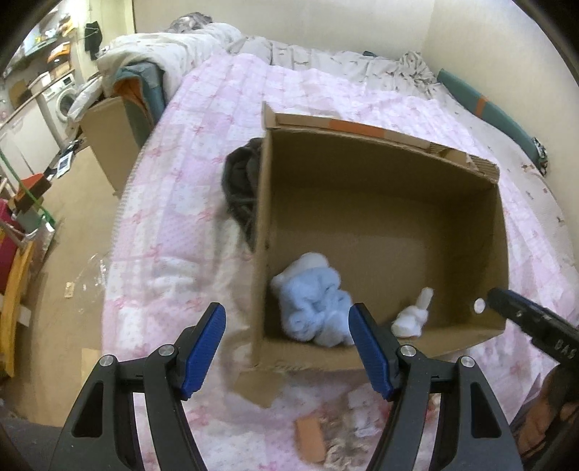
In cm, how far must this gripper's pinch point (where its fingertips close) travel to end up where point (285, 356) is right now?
5.6

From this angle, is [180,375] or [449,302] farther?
[449,302]

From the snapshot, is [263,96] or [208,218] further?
[263,96]

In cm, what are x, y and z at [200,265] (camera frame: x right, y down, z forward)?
(-10.4, 2.3, 25.5)

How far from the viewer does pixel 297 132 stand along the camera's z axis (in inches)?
6.33

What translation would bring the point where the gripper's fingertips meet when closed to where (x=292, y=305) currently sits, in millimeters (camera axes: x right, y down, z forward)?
(5, 16, 54)

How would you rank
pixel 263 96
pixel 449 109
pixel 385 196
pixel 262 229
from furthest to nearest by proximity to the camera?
pixel 449 109, pixel 263 96, pixel 385 196, pixel 262 229

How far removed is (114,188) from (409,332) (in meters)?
1.115

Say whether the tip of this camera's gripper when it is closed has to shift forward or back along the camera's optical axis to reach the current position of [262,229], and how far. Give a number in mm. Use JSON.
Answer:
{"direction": "forward", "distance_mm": 25}

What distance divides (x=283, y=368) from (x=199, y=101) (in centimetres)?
50.0

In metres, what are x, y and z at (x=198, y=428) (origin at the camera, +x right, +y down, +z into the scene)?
(-0.087, 0.180, 0.152)

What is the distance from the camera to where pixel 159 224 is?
252 millimetres

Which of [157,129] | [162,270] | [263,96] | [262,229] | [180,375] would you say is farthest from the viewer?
[263,96]

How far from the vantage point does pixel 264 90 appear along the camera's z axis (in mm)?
534

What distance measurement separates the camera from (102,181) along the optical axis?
39.16 inches

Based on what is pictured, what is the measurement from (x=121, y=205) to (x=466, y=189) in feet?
1.696

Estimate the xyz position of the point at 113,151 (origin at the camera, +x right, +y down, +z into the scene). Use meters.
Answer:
(-0.637, -0.346, 0.578)

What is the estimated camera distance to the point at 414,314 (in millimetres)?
214

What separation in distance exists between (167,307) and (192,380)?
17.3 cm

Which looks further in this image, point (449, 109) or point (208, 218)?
point (449, 109)

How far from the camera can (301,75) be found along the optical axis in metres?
0.618

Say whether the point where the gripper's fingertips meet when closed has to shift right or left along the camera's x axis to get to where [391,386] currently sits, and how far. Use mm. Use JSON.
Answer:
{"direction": "right", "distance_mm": 36}

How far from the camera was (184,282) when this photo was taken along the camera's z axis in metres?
0.234

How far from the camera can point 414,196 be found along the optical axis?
0.254 metres

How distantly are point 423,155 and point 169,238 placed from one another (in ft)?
0.971

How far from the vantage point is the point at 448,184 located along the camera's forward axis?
205 millimetres

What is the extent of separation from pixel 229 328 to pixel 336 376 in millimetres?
121
